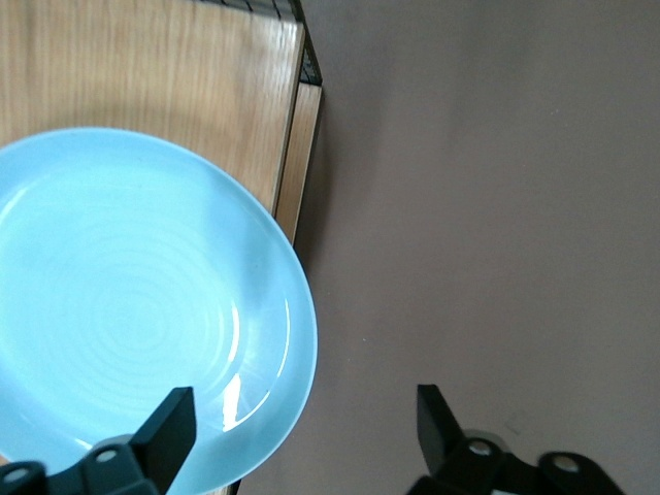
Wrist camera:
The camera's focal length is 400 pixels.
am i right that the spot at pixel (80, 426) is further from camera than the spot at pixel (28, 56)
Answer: yes
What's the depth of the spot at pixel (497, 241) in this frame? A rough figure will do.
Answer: 35 centimetres
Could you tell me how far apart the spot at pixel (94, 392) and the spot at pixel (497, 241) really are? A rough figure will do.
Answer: 31 centimetres
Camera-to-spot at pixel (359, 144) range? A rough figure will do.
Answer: 33 centimetres
